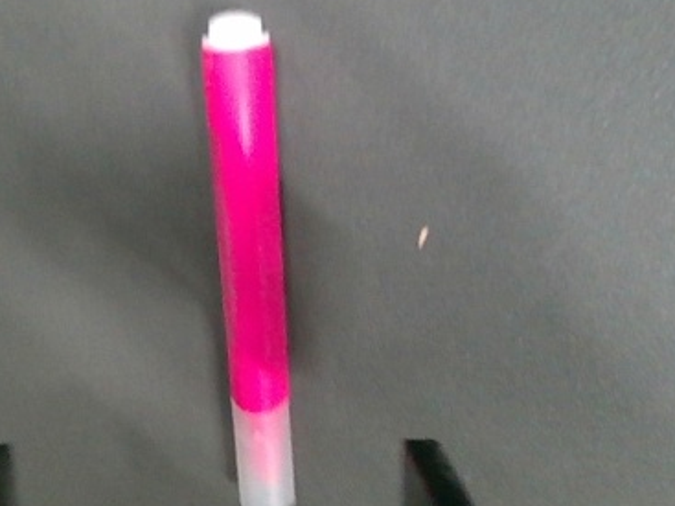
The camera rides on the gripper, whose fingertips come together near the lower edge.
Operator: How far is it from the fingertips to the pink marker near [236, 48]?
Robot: 10.0 cm
